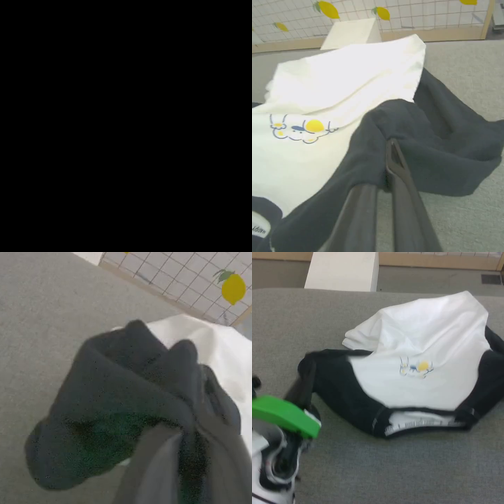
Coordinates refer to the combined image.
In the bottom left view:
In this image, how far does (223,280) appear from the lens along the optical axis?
2.943 ft

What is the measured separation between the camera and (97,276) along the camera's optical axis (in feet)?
1.267

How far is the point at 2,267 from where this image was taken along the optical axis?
320mm

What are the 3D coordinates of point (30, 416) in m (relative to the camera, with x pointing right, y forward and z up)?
(-0.066, 0.246, -0.026)

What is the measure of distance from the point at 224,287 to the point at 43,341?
0.756 metres

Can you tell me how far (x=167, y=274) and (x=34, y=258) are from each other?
0.623 meters

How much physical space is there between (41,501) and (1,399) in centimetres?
7.6

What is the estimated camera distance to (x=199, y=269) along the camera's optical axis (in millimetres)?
886

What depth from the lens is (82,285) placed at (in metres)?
0.360

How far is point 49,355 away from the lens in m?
0.284

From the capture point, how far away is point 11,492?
213mm

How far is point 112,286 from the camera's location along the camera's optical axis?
389 millimetres

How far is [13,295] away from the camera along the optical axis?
0.306m

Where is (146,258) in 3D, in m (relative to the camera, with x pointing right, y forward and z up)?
(0.054, 0.886, 0.329)

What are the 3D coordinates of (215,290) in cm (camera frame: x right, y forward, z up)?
(26.0, 92.9, 25.8)
